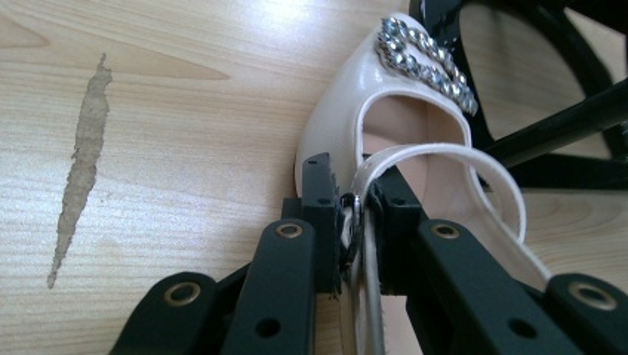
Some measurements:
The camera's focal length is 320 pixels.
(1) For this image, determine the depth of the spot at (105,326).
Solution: 4.2 inches
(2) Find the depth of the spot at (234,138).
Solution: 5.8 inches
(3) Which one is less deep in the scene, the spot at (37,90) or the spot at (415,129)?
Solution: the spot at (37,90)
